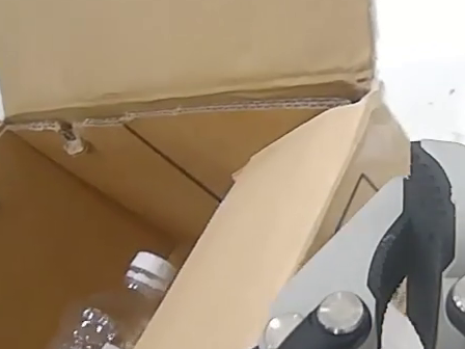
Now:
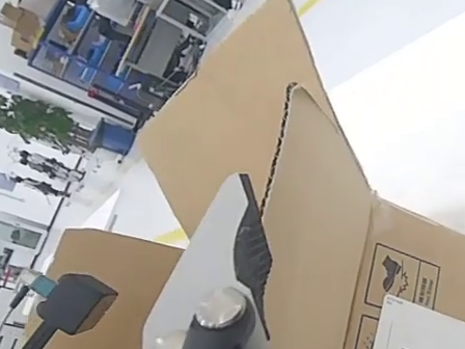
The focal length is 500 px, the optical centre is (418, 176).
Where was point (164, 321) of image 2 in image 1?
moved
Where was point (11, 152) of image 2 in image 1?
out of view
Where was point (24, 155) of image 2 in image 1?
out of view
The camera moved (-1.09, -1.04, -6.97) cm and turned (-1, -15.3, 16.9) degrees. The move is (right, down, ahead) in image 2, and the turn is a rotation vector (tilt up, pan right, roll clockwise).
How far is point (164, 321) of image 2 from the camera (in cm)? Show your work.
Match in image 1: it moved, so can't triangulate
Depth by eye ≈ 9.1 cm
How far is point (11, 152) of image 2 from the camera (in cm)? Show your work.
Match in image 1: out of view, so can't triangulate
Depth by eye ≈ 568.7 cm
